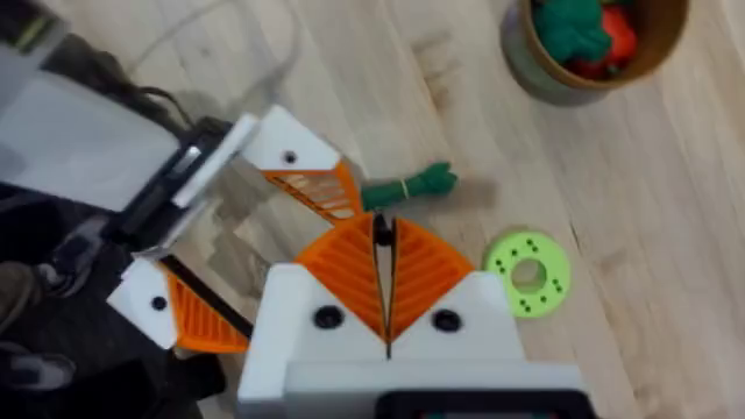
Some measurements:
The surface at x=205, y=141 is 19.2 centimeters above the tabletop.
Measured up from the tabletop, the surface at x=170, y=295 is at 17.1 centimeters.
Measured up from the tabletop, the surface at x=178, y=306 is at 16.7 centimeters.
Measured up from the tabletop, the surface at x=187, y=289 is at 16.4 centimeters.
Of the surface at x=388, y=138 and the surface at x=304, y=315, the surface at x=304, y=315 is higher.
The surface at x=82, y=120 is 24.1 centimeters above the tabletop.
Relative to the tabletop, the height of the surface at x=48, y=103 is 25.7 centimeters.
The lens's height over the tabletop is 45.1 centimeters.
